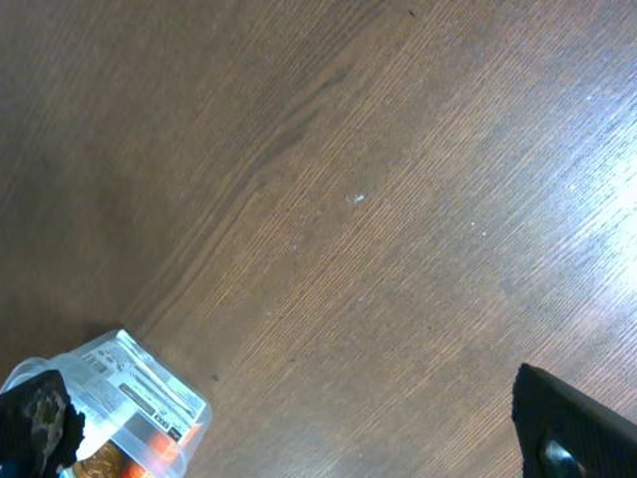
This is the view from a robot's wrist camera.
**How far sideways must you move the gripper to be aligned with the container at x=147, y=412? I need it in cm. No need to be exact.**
left 9 cm

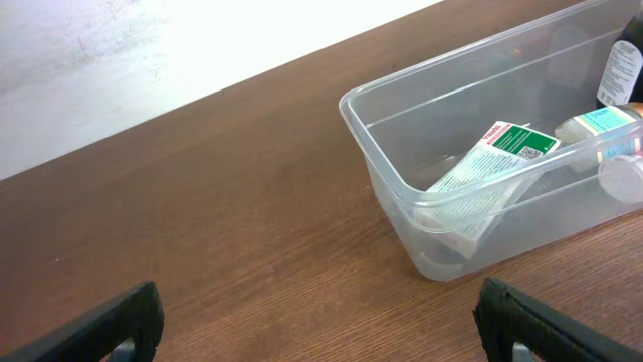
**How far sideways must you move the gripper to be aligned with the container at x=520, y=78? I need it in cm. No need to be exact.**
right 17 cm

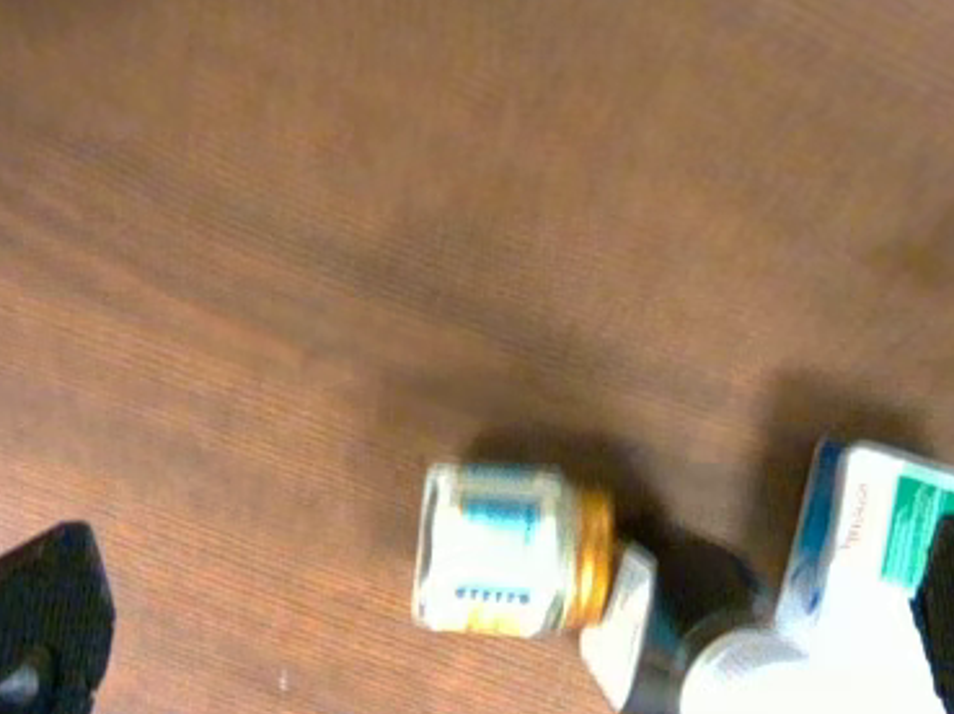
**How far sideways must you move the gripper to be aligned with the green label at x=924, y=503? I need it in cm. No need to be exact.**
right 12 cm

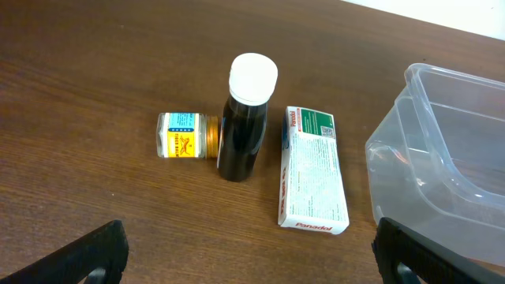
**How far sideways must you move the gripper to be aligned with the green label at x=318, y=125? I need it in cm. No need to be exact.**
right 7 cm

